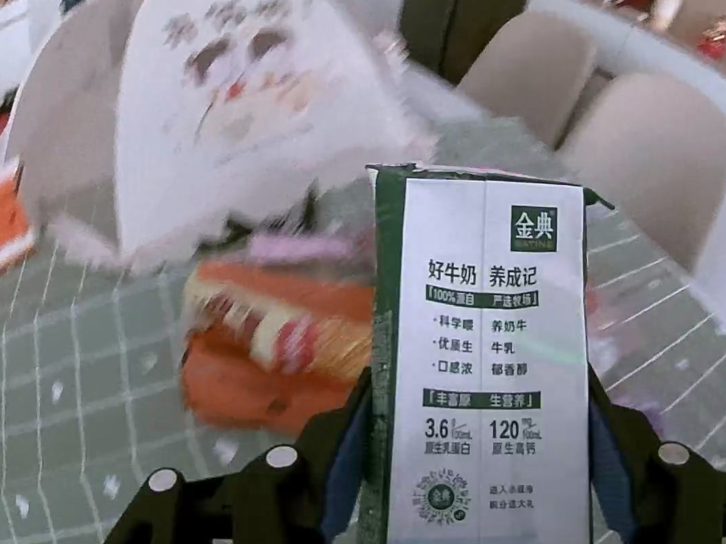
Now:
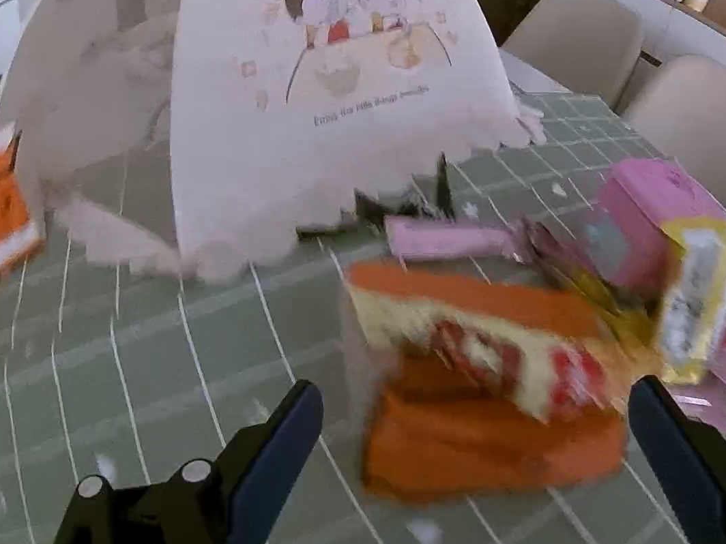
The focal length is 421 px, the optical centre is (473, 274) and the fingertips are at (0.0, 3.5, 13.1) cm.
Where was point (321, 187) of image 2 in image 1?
[219, 210]
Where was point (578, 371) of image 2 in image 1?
[296, 336]
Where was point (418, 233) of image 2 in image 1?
[274, 242]
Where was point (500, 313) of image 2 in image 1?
[281, 296]
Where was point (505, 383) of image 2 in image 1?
[247, 339]
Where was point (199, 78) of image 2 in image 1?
[135, 130]
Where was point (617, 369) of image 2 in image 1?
[333, 338]
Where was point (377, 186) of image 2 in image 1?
[265, 208]
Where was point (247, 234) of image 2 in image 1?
[165, 243]
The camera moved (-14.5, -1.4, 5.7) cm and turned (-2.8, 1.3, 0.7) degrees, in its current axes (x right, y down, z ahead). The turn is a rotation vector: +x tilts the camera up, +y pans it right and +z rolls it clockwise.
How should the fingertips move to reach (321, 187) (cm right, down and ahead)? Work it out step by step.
In image 1: (219, 210)
Lens distortion: too large to triangulate
Depth by eye ≈ 28.5 cm
Right of the camera ≈ -11.0 cm
Down from the camera ≈ -6.3 cm
Offset = (right, down, depth) − fingertips = (-11.0, -6.3, 28.5) − (0.0, 3.5, 13.1) = (-11.0, -9.8, 15.4) cm
Between the fingers? no
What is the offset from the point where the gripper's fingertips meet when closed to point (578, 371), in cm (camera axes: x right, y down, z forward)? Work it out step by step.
In image 1: (296, 336)
Lens distortion: small
Corrected for the turn = (296, 336) rotated by (2.8, -1.3, -0.7) degrees = (286, 318)
Disparity in x = 286 − 578 = -292 px
Pixels from centre = 286 − 473 = -187 px
Depth = (focal length × move right − pixels from centre × move ahead) / disparity = (421 × (-14.5) − (-187) × 5.7) / (-292) = (-6104.5 − (-1065.9)) / (-292) = -5038.6 / (-292) = 17.3 cm
Right of the camera ≈ 4.5 cm
Down from the camera ≈ 4.1 cm
Offset = (right, down, depth) − fingertips = (4.5, 4.1, 17.3) − (0.0, 3.5, 13.1) = (4.5, 0.6, 4.2) cm
Between the fingers? no
